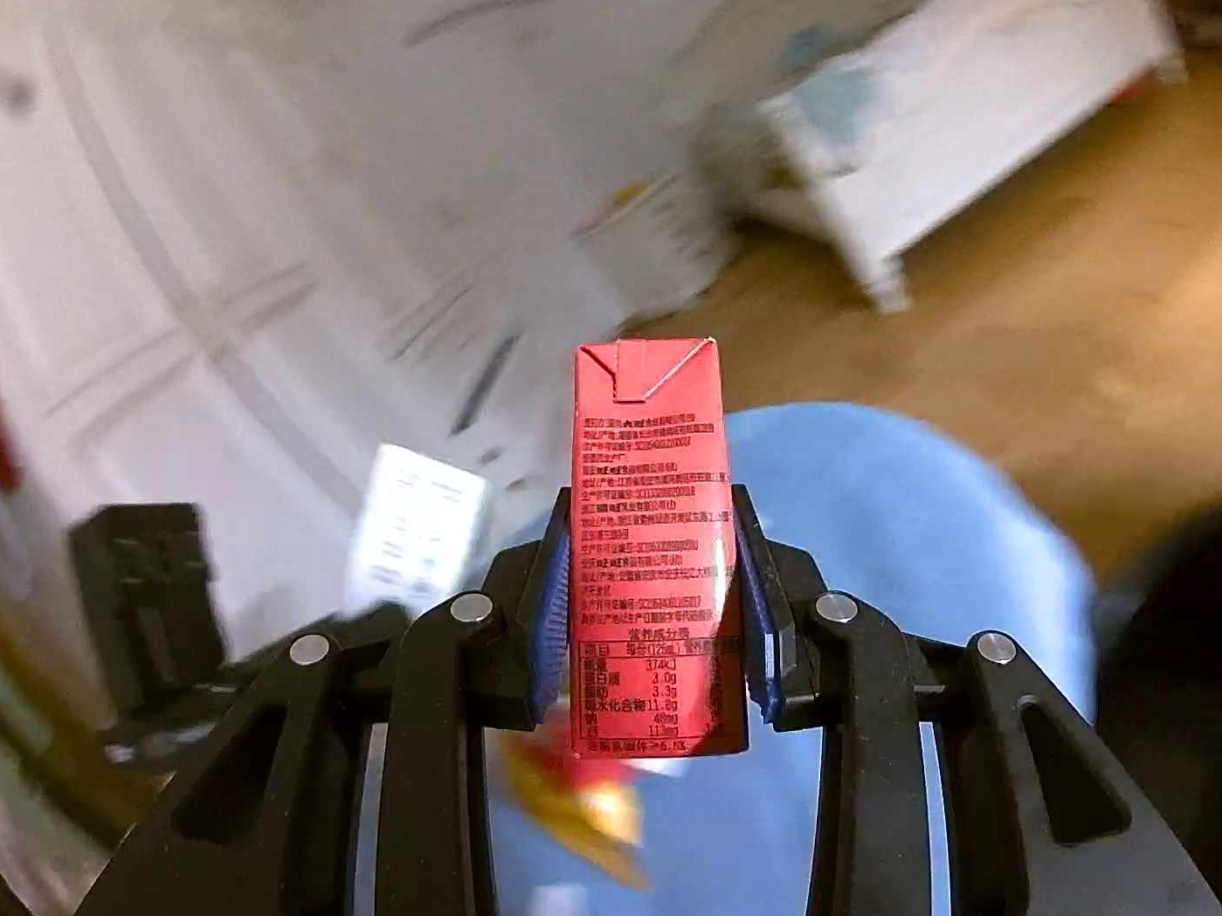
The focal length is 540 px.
Would you mind estimating how wide the small red drink carton at column 651, row 495 is?
1: 4.1 in 2: 1.3 in 3: 2.3 in
Answer: 2
How far off is the small red drink carton at column 651, row 495 from the blue rug at column 904, row 539?
1: 10.5 in 2: 5.0 in
Answer: 1
The small red drink carton at column 651, row 495 is how far from the camera?
1: 2.6 in 2: 6.7 in 3: 4.2 in 4: 1.6 in
Answer: 3
